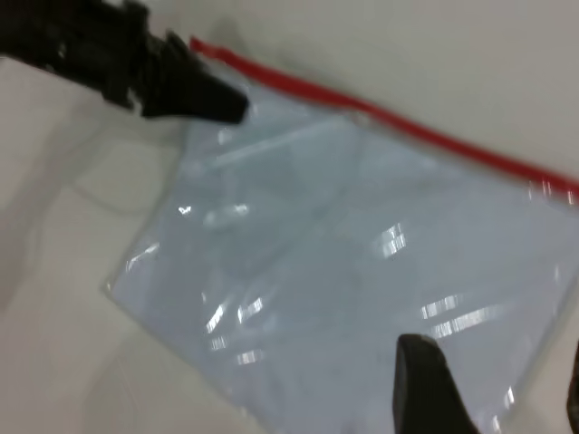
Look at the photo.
Question: What is the depth value of the bag at (343, 245)?
Answer: about 35.7 cm

Question: does pixel (343, 318) sit closer to the lens than pixel (390, 59) does
Answer: yes

Question: How far are the bag at (343, 245) and pixel (38, 330) from each other?
Answer: about 25.9 cm

